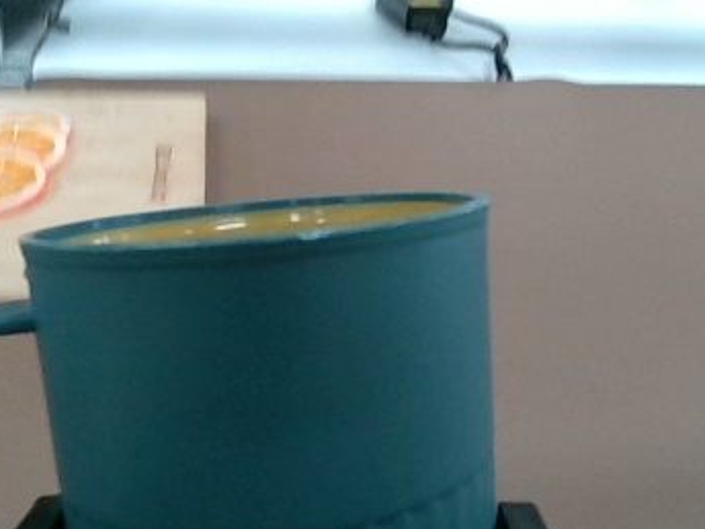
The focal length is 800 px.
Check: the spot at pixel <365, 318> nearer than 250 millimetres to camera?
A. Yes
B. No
A.
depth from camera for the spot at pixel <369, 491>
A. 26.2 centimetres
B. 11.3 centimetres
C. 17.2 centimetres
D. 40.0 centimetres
B.
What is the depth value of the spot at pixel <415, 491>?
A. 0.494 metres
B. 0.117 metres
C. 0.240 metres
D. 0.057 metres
B.
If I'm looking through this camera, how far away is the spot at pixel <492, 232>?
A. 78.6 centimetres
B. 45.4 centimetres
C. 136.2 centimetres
B.
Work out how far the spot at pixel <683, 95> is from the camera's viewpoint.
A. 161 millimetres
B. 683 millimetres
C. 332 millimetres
B.
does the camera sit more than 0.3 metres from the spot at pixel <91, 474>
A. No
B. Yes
A.
